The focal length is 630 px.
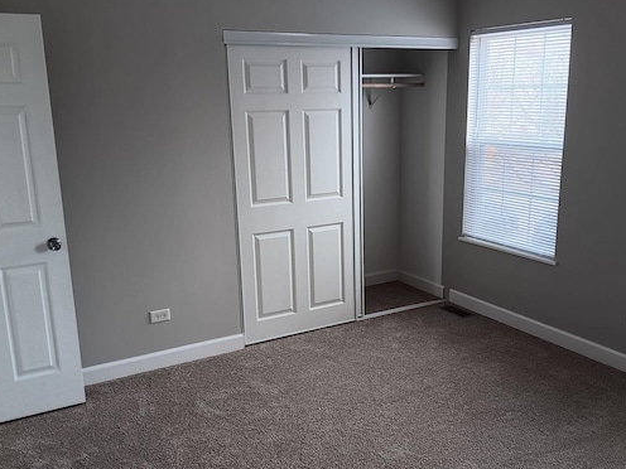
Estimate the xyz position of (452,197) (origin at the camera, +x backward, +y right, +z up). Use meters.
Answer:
(-4.94, 1.11, 0.29)

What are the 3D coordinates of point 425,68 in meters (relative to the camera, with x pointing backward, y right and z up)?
(-5.06, 0.91, 1.33)

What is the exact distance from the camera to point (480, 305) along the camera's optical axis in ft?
15.7

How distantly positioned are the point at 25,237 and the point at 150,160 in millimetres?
850

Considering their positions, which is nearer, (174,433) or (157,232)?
(174,433)

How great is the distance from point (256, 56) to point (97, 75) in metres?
0.98

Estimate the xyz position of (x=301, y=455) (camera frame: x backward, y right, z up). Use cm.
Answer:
(-296, -6, -106)

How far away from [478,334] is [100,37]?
3069 mm

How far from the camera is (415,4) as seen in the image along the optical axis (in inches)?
177

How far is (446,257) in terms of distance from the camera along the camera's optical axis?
16.8 ft

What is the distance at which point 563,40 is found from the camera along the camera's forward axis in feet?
12.8

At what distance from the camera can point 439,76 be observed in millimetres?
4920

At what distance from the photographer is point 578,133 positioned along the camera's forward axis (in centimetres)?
385

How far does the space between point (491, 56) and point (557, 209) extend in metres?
1.21

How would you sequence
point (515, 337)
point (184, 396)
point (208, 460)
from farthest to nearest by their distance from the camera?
point (515, 337), point (184, 396), point (208, 460)

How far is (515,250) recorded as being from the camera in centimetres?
444

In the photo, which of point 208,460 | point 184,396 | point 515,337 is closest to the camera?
point 208,460

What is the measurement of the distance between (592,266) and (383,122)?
2224 mm

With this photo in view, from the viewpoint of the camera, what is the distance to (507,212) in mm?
4463

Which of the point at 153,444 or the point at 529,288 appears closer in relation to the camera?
the point at 153,444

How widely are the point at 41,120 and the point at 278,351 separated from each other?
202 cm

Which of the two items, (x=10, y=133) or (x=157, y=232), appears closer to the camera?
(x=10, y=133)

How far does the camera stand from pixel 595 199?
3798mm
